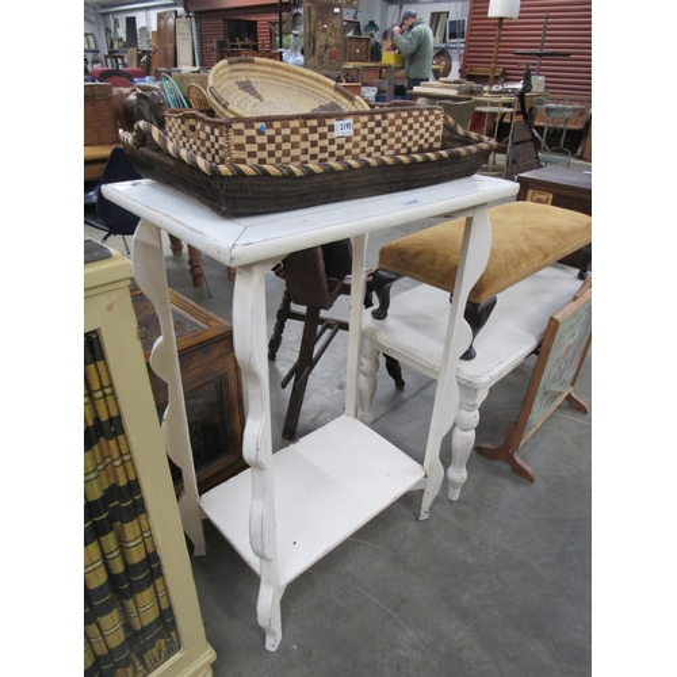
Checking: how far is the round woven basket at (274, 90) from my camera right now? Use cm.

107.3 cm

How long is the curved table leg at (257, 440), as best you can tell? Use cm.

56.1 cm

